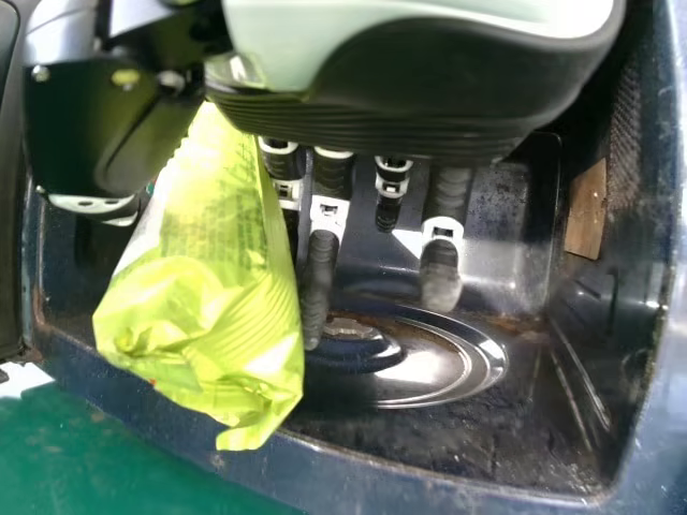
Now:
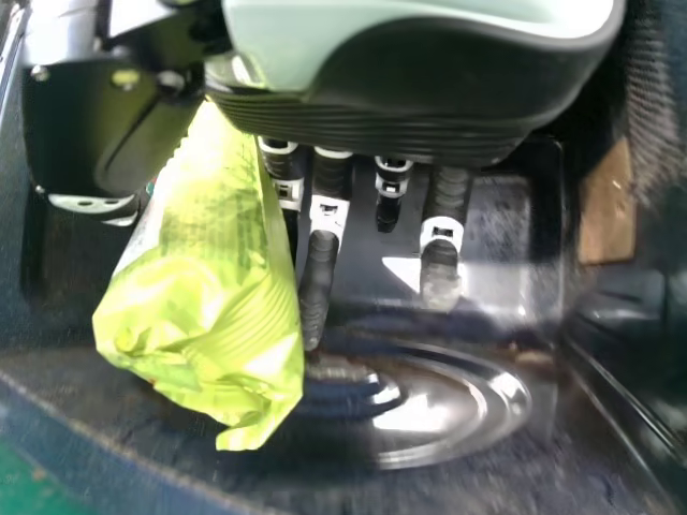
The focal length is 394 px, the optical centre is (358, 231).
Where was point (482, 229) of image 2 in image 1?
[482, 207]
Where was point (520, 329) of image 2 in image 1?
[509, 301]
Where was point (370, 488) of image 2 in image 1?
[376, 423]
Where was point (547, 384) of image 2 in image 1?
[526, 352]
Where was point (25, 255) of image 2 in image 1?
[78, 228]
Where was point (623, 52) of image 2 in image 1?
[612, 85]
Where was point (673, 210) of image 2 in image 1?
[626, 233]
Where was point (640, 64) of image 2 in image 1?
[621, 104]
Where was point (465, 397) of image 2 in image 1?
[454, 357]
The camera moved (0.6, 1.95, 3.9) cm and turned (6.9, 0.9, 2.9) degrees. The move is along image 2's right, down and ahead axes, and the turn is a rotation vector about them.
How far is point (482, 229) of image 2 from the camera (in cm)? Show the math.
Same point in image 1: (482, 207)
Lens distortion: small
Without the rotation = (482, 207) rotated by (-6.9, -0.9, -2.9) degrees = (475, 248)
Shift in y = 248 - 229 = 19 px
Pixels from centre = 248 - 231 = 17 px
Depth = (focal length × move down - pixels from centre × move ahead) / shift = (394 × 1.95 - 17 × 3.9) / 19 = (768.3 - 66.3) / 19 = 702 / 19 = 36.9 cm
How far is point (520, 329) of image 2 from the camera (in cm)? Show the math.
Same point in image 1: (509, 301)
Lens distortion: too large to triangulate
Depth by eye ≈ 33.1 cm
